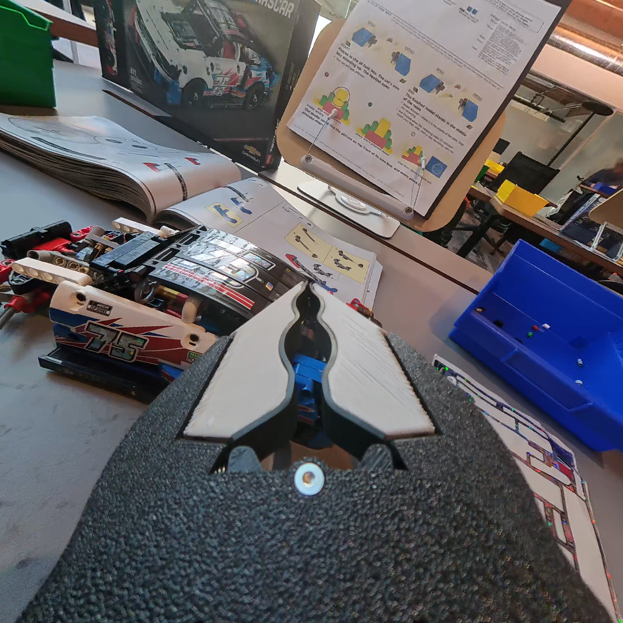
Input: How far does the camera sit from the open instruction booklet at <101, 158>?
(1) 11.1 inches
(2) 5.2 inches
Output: (1) 11.1 inches
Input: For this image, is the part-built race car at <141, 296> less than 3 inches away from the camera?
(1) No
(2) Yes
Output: (1) No
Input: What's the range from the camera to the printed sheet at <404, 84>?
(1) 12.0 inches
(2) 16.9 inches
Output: (2) 16.9 inches
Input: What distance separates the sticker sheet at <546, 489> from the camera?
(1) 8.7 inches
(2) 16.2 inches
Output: (1) 8.7 inches
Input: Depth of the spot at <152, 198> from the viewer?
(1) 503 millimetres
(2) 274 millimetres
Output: (2) 274 millimetres
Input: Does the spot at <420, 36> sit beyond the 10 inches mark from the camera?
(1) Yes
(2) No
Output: (1) Yes
